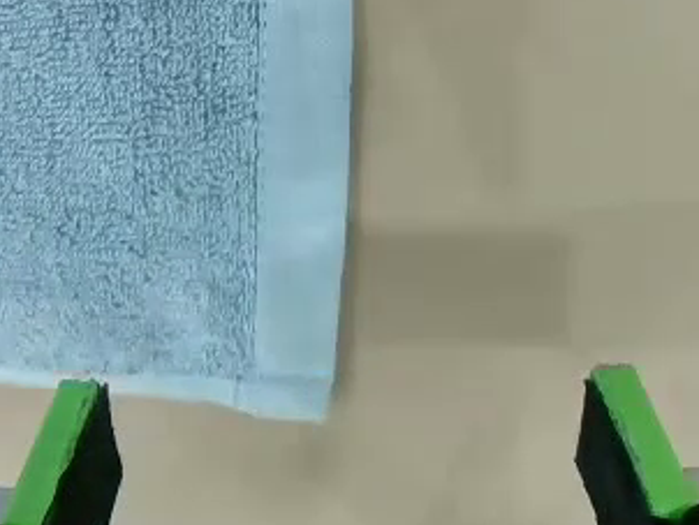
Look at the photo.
Operator: The surface at (100,65) — depth, in centimetres? Number only.
Robot: 16.0
Operator: How far from the camera would you say the surface at (394,35) is, in centimetres? Number only.
Robot: 15.5
Operator: Between the surface at (137,311) and the surface at (40,24), what's closest to the camera?
Robot: surface at (40,24)
Operator: Could you estimate how far the surface at (38,17) is from the camera, in centimetres? Number only.
Robot: 15.6
Operator: camera to the surface at (420,496) distance pls
Give it in centimetres. Number only.
Robot: 20.4
